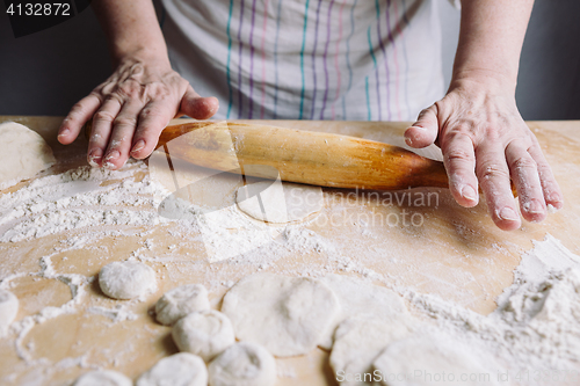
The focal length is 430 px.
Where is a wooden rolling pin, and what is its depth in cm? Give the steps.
Pixel: (302, 157)
Opposite edges: (160, 138), (446, 175)
Apparent size = sqrt((446 - 160)**2 + (175 - 138)**2) = 288 px
True size ~ 28.7 cm
Depth = focal length * true size / apparent size = 430 * 28.7 / 288 = 42.9 cm
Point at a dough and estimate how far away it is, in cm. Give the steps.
Pixel: (281, 312)
Opposite edges: (222, 305), (334, 318)
Apparent size = sqrt((334 - 222)**2 + (318 - 305)**2) = 113 px
True size ~ 8.0 cm
Depth = focal length * true size / apparent size = 430 * 8.0 / 113 = 30.4 cm
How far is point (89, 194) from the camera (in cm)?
42.7
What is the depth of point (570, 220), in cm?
39.8
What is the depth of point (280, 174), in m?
0.444
